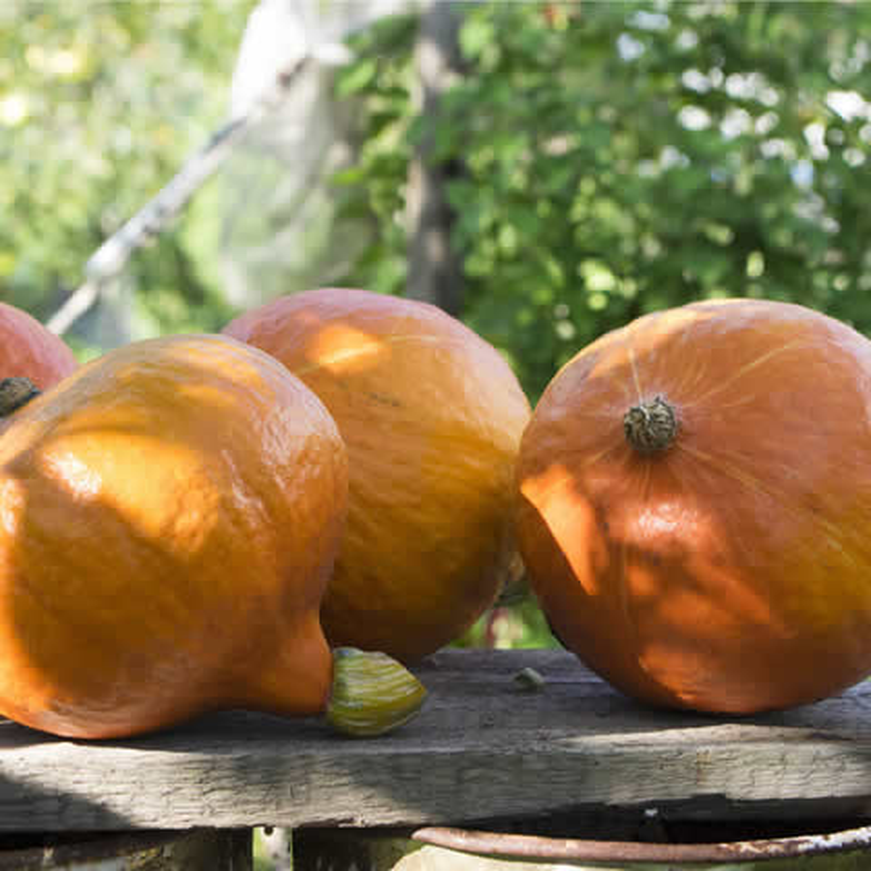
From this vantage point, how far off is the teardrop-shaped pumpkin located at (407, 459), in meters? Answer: ~0.928 m
